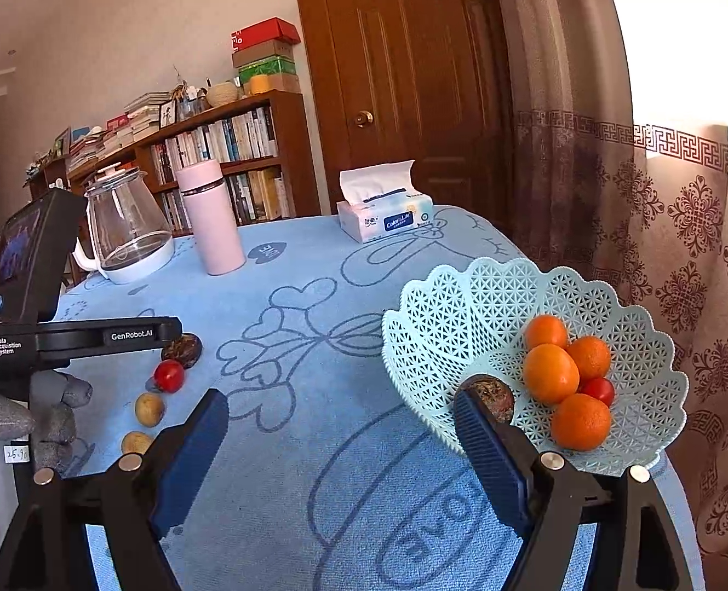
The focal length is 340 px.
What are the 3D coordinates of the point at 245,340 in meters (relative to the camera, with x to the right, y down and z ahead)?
(-0.113, 0.043, 0.306)

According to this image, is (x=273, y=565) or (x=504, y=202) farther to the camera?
(x=504, y=202)

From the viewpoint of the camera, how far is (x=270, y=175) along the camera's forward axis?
1.22m

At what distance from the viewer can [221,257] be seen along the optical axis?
439 millimetres

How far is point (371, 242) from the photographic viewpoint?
0.47 m

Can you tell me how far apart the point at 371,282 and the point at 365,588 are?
29.9 centimetres

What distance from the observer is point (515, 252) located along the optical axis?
413mm

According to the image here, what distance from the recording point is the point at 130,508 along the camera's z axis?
0.161ft

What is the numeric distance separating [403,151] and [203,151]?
85.6 cm

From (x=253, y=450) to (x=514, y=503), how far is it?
0.586ft

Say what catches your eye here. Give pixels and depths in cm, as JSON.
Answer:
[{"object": "pale green lattice basket", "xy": [451, 306], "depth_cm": 26.3}, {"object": "dark fruit", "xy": [496, 395], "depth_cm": 18.4}, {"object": "small tomato", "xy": [600, 390], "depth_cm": 17.6}]

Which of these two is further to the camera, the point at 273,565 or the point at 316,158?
the point at 316,158

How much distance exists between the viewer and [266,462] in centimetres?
18.7

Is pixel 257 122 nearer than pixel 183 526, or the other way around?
pixel 183 526

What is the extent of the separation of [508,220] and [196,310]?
122.6 centimetres

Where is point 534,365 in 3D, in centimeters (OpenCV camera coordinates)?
(11.3, 4.5, 19.7)

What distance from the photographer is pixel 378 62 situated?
1.09 m

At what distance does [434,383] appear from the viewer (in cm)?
21.6
